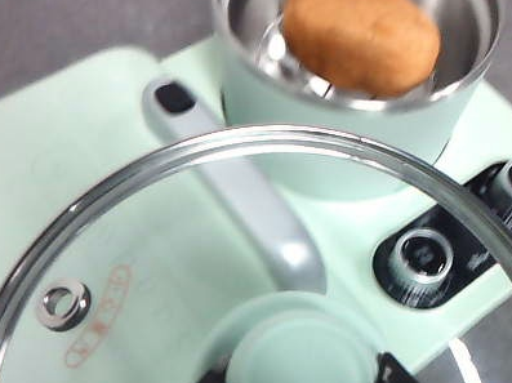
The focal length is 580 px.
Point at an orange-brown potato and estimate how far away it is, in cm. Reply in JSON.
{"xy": [361, 31], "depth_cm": 31.3}
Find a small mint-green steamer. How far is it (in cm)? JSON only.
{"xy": [352, 120], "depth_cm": 28.7}
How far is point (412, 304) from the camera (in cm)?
32.6
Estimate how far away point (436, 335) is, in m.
0.322
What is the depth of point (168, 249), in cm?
29.7
